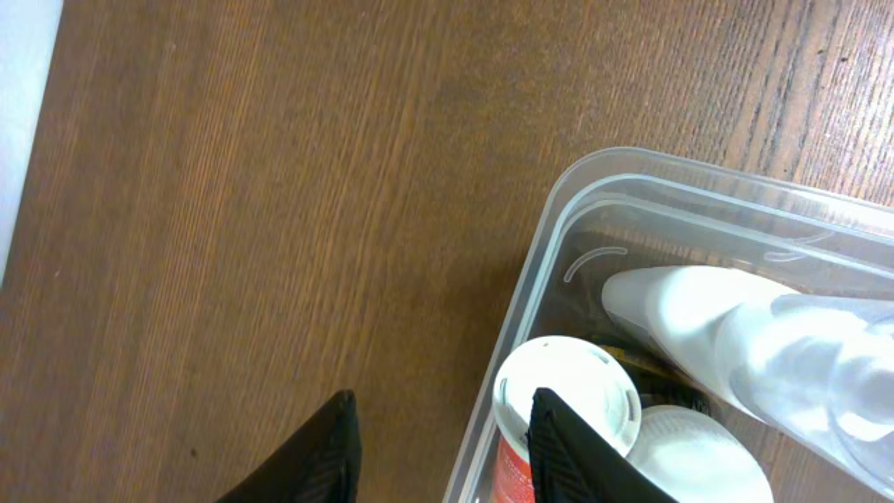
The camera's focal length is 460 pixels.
Input: In the camera image, does the white bottle at <668, 302> fail to be on the gripper's left?
Output: yes
Input: Which half of the photo, left or right, would you crop off to keep the white bottle at <668, 302>?
Output: left
